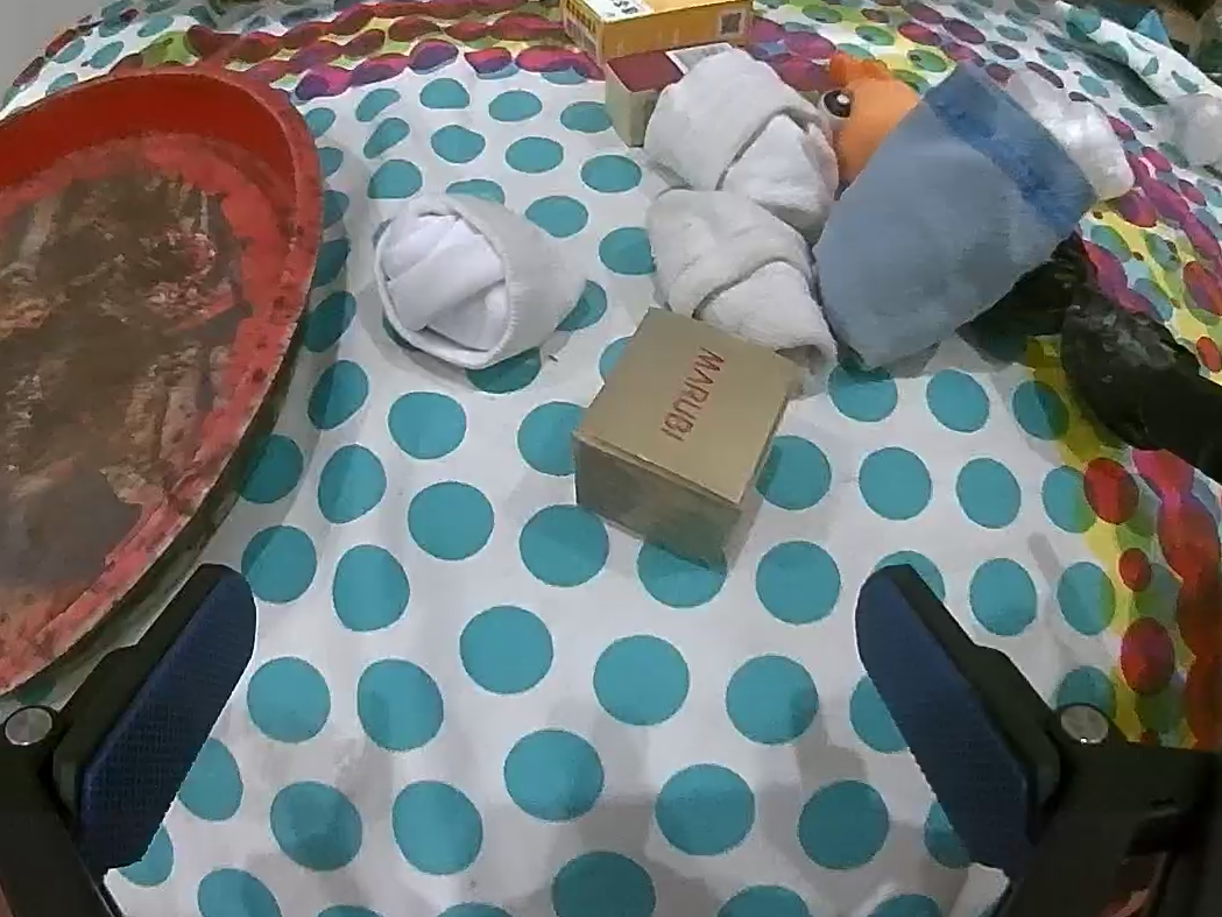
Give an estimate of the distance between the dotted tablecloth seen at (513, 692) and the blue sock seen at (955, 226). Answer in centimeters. 18.0 centimeters.
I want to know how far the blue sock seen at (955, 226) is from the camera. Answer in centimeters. 18.5 centimeters.
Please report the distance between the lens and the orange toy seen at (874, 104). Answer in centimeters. 23.9 centimeters.
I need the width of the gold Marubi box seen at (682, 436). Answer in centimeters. 4.4 centimeters.
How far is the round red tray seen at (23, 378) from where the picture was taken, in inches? 9.5 inches.
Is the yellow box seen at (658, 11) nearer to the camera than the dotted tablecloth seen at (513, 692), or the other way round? The dotted tablecloth.
